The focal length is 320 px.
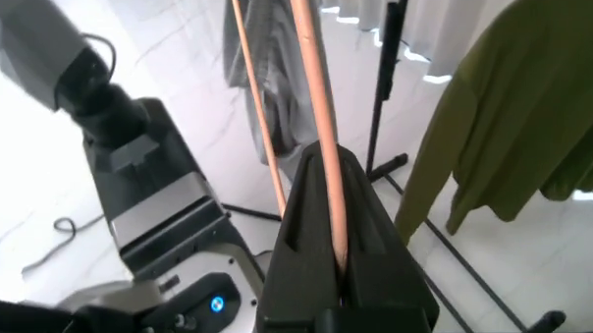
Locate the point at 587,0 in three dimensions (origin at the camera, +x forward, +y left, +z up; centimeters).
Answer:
(32.6, -31.0, 17.6)

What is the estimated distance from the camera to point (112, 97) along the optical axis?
1.517 feet

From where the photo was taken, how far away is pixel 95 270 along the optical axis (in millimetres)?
1156

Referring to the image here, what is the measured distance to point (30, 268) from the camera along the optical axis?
120.3cm

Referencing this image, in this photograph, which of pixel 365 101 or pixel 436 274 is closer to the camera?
pixel 436 274

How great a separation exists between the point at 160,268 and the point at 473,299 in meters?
0.993

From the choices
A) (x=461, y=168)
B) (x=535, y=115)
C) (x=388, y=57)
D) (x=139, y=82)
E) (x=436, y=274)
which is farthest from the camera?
(x=139, y=82)

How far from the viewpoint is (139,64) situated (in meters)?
1.856

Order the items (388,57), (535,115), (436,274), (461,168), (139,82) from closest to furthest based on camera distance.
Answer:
(535,115) → (461,168) → (388,57) → (436,274) → (139,82)

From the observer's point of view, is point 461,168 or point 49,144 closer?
point 461,168

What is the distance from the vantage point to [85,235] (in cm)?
124.4

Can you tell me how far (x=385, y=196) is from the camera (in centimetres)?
124.6

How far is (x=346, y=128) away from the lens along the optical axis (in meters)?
1.459

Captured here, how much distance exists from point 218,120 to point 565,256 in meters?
1.487

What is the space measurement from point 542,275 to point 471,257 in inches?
8.64

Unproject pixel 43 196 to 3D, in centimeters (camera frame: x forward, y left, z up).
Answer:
(137.9, 111.0, -13.3)

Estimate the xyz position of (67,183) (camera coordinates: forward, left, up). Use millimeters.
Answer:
(1400, 1020, -74)

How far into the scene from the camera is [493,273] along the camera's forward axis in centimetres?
104.9

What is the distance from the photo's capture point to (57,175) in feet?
4.704

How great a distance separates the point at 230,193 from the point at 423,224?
2.512 ft

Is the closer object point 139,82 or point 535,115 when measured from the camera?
point 535,115

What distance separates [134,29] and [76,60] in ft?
6.608

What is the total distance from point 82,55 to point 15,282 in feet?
4.112
